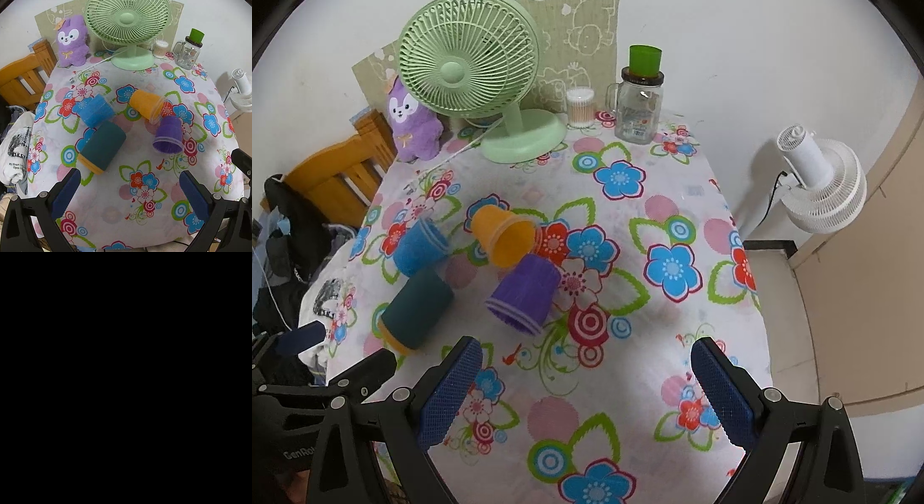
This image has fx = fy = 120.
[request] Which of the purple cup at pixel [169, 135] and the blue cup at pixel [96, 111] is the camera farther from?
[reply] The blue cup
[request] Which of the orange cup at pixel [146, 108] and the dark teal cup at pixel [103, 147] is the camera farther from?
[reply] The orange cup
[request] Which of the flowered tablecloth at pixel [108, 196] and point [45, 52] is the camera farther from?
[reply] Point [45, 52]
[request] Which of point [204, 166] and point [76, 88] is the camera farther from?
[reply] Point [76, 88]
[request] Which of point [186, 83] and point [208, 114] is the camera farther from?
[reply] Point [186, 83]
